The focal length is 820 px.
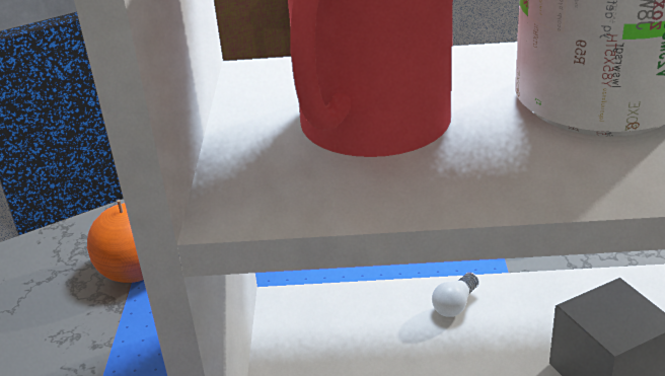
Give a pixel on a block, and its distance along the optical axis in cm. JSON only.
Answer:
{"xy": [613, 345], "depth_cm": 44.6}

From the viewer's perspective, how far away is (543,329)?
1.729 feet

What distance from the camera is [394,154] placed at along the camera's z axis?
1.258 feet

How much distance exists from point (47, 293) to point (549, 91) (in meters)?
0.41

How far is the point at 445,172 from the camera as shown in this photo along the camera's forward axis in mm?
368

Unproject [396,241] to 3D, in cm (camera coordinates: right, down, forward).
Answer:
(2.6, 2.2, 33.7)

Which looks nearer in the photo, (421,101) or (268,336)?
(421,101)

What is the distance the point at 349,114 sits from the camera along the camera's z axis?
37.3 centimetres

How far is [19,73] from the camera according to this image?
193.7 centimetres

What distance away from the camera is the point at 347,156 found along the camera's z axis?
0.39m

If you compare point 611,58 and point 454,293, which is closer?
point 611,58

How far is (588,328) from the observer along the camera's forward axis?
458 millimetres

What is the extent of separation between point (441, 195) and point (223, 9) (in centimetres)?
233.5

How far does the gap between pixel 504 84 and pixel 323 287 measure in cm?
21.1

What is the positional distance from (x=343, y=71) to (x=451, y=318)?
0.24m

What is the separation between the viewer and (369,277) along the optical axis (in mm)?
607

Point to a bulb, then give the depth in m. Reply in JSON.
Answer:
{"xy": [453, 295], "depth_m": 0.529}

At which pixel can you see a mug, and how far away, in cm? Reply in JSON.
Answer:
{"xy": [371, 32], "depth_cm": 34.8}

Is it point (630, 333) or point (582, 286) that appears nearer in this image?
point (630, 333)

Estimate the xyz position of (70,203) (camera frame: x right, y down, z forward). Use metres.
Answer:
(-0.691, 0.040, 2.164)
